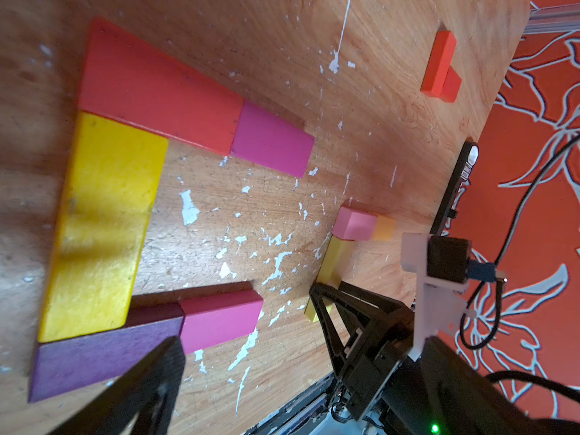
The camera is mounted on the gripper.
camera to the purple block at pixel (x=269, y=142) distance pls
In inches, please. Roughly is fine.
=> about 6 inches
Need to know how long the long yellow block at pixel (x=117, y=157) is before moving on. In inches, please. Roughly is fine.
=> about 3 inches
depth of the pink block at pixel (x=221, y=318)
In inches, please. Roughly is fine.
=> about 6 inches
